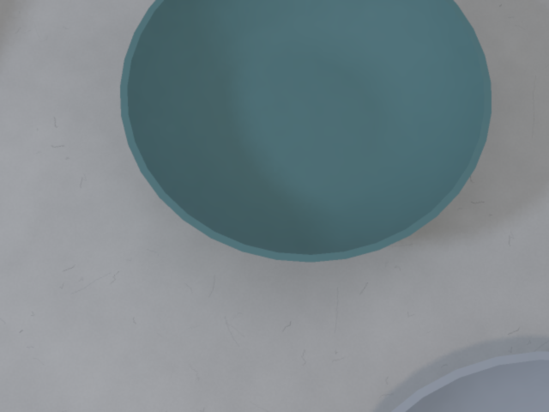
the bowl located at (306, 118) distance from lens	38 centimetres
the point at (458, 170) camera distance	34 centimetres
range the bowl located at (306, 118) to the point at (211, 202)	6 centimetres
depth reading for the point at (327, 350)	35 centimetres
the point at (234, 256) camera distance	36 centimetres
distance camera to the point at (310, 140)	38 centimetres
